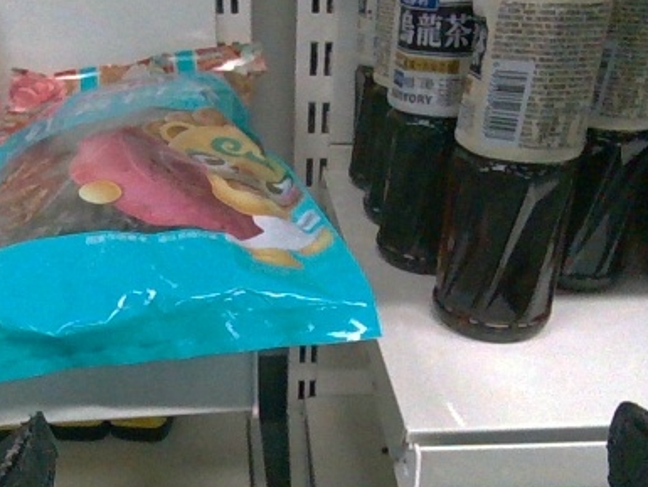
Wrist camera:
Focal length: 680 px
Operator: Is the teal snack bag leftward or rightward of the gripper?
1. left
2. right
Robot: 1.
